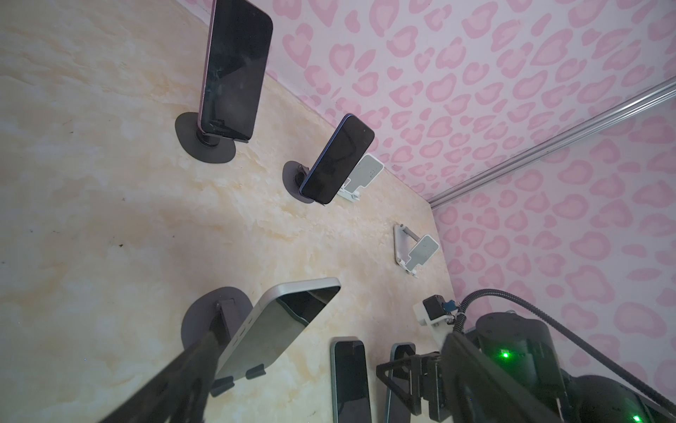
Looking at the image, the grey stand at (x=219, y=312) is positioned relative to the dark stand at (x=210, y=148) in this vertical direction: down.
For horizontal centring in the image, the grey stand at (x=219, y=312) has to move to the right.
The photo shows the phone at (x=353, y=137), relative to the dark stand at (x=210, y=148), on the right.
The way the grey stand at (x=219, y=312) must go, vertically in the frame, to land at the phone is up.
